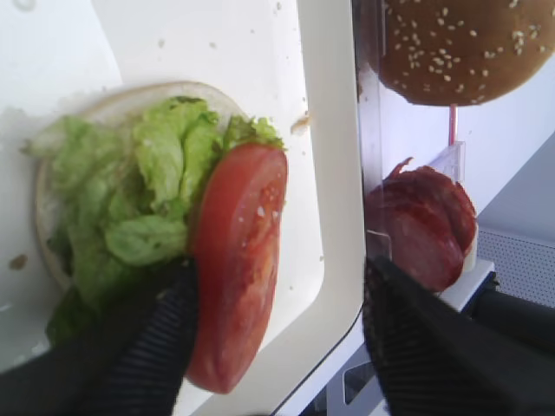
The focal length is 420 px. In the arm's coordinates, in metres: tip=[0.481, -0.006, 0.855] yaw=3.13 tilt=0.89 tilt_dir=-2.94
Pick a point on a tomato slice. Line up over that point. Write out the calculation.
Tomato slice: at (236, 246)
Going straight down, the gripper lands at: (233, 268)
Offset right in the picture ≈ 0.003 m
Offset up in the picture ≈ 0.007 m
Picture right, in the arm's axes = (cos(yaw), sin(yaw)) = (cos(3.13), sin(3.13)) = (-1.000, 0.012)
Picture up, in the arm's axes = (-sin(yaw), cos(yaw)) = (-0.012, -1.000)
Move = offset right · picture right + offset up · picture up = 0.003 · (-1.000, 0.012) + 0.007 · (-0.012, -1.000) = (-0.003, -0.007) m
New position = tip + move = (0.481, -0.006) + (-0.003, -0.007) = (0.478, -0.013) m
Distance to move = √((-0.003)² + (-0.007)²) = 0.008 m
Lined up before the move (within 0.02 m)? 0.008 < 0.02, so yes
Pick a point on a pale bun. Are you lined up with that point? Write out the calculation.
Pale bun: at (126, 104)
Going straight down, the gripper lands at: (233, 268)
Offset right in the picture ≈ -0.014 m
Offset up in the picture ≈ 0.051 m
Picture right, in the arm's axes = (cos(yaw), sin(yaw)) = (cos(3.13), sin(3.13)) = (-1.000, 0.012)
Picture up, in the arm's axes = (-sin(yaw), cos(yaw)) = (-0.012, -1.000)
Move = offset right · picture right + offset up · picture up = -0.014 · (-1.000, 0.012) + 0.051 · (-0.012, -1.000) = (0.013, -0.051) m
New position = tip + move = (0.481, -0.006) + (0.013, -0.051) = (0.494, -0.057) m
Distance to move = √(0.013² + (-0.051)²) = 0.053 m
Lined up (within 0.02 m)? 0.053 ≥ 0.02, so no
